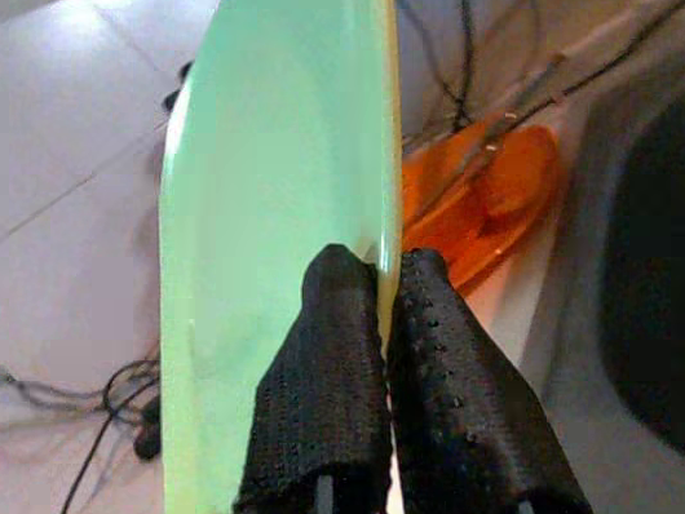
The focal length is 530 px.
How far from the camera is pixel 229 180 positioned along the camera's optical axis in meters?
0.196

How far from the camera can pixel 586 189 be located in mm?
365

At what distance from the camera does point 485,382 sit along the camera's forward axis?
6.4cm

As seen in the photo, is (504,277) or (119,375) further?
(119,375)

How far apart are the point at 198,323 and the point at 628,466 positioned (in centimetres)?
17.4

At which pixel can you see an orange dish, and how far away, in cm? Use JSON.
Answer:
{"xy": [495, 204], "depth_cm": 41.5}

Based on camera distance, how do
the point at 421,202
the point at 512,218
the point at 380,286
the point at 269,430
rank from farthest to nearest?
the point at 421,202
the point at 512,218
the point at 380,286
the point at 269,430

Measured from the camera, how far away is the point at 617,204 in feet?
1.099

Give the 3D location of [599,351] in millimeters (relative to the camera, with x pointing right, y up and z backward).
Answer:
(125, -46, -253)

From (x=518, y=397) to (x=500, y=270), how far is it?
0.318m

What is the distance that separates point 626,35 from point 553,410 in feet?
1.264

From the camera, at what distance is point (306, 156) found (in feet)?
0.486

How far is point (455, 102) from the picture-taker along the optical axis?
1.827 ft

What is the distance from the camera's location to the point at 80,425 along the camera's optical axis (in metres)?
0.701

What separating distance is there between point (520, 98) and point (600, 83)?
12.1cm

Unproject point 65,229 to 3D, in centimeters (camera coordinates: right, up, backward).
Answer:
(-42.0, 4.2, -77.3)

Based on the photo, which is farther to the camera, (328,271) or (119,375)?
(119,375)

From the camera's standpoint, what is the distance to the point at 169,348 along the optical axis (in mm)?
228
